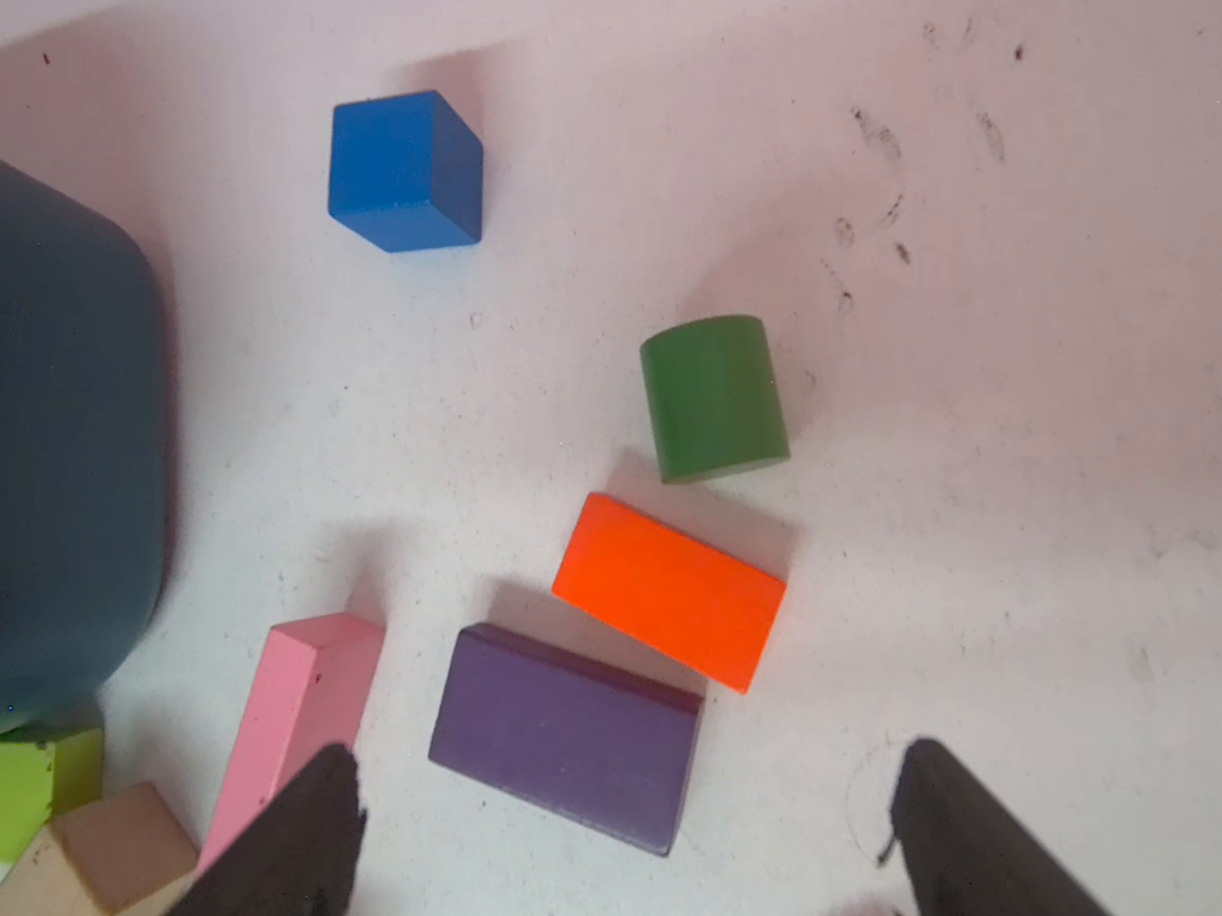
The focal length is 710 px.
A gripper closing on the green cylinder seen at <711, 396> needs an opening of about 2.9 centimetres.
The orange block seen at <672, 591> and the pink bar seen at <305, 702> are 9.1 centimetres apart.
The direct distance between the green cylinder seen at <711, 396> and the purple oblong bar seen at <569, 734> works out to 8.1 centimetres.
